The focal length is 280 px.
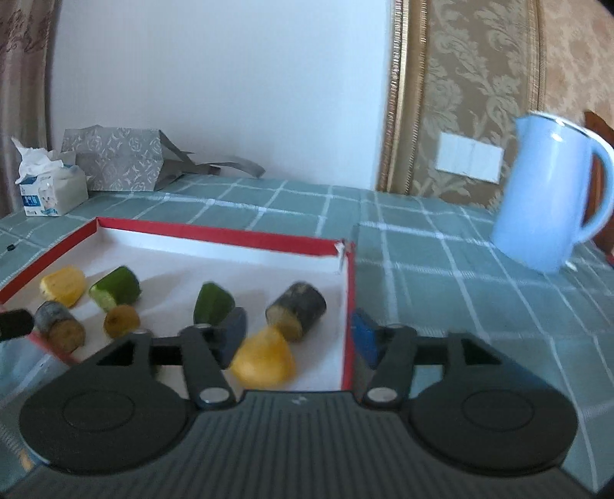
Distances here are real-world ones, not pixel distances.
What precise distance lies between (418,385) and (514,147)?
2.142ft

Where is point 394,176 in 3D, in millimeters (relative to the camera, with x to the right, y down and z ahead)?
(216, -149, 603)

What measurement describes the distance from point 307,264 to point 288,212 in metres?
0.16

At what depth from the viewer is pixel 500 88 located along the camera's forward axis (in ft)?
1.53

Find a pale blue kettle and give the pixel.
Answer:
(553, 195)

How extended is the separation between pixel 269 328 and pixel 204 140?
68.8 cm

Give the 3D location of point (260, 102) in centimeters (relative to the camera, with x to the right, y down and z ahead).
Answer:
(-9.5, -36.0, 66.7)

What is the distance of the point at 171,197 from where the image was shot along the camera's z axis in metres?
0.46

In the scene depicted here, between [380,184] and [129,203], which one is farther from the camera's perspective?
[380,184]

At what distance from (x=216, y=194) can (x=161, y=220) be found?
12.9 centimetres

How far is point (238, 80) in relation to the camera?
25.47 inches

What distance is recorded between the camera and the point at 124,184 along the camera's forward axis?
1.520 ft

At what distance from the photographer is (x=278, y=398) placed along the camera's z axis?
0.184ft

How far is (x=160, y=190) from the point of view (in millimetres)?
486

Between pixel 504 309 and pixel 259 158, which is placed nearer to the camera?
pixel 504 309

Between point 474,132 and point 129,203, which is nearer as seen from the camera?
point 129,203

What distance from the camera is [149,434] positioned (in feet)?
0.13

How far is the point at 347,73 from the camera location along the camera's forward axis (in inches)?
23.73

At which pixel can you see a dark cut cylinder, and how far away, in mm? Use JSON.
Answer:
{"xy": [297, 311], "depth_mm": 196}
